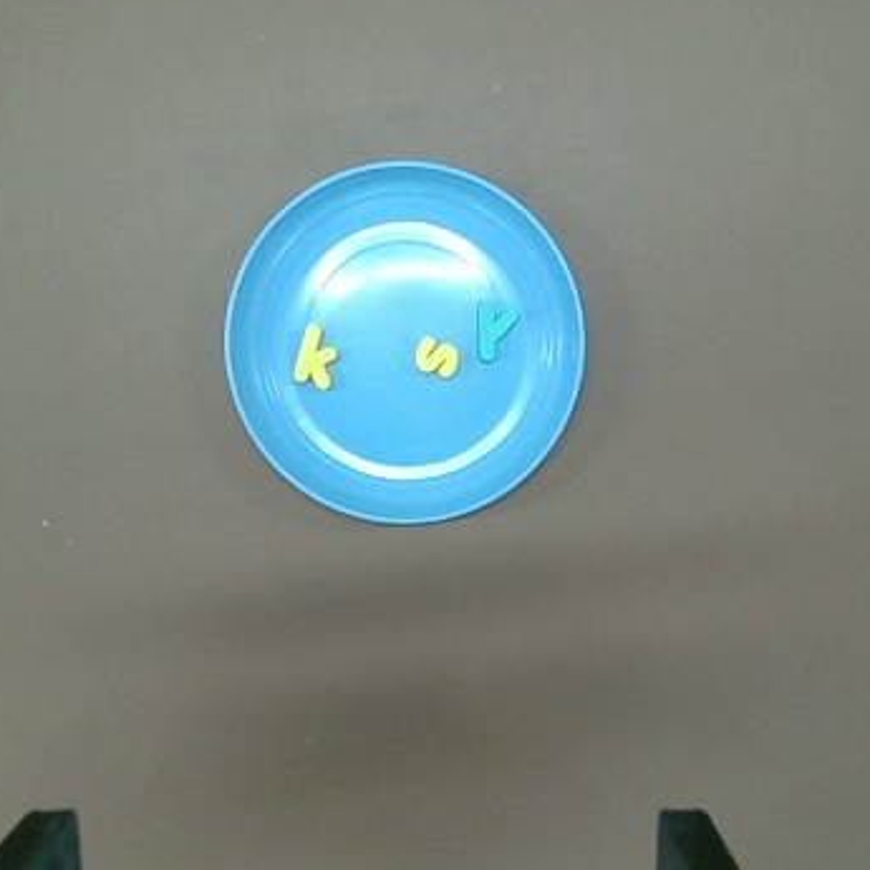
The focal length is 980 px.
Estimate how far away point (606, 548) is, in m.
0.576
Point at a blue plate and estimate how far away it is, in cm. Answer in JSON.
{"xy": [404, 447], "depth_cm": 56.0}
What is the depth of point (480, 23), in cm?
54.0
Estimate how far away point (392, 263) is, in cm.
54.8
